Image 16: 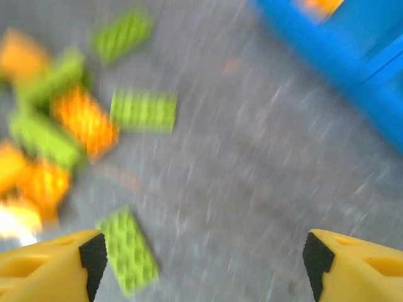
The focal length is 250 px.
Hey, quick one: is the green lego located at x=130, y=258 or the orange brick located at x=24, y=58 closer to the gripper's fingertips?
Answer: The green lego.
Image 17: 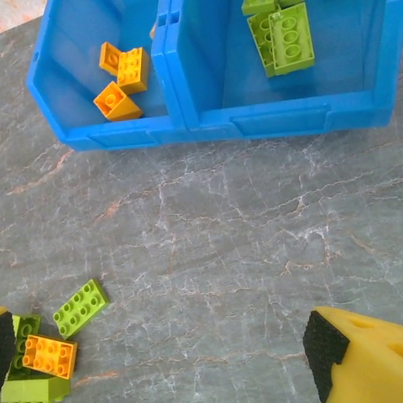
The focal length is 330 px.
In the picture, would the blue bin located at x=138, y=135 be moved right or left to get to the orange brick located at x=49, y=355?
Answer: Left.
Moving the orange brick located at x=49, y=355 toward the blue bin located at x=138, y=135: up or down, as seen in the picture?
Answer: Up.
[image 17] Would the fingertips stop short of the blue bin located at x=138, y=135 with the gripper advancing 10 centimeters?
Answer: Yes.
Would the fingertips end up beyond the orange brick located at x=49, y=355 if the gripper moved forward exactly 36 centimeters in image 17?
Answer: Yes.
